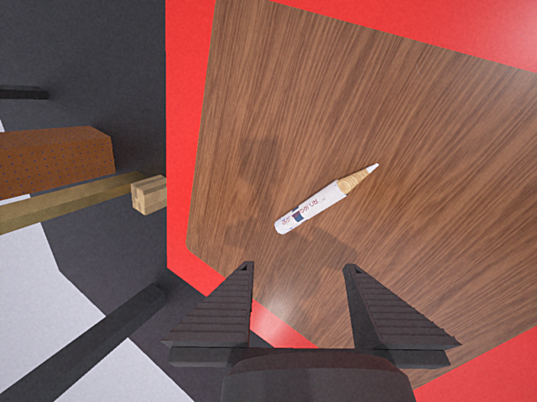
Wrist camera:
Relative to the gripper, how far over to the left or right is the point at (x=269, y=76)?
Left 18 millimeters.
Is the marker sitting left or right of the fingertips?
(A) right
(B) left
(A) right
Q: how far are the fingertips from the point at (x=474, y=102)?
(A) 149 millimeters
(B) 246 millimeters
(A) 149 millimeters
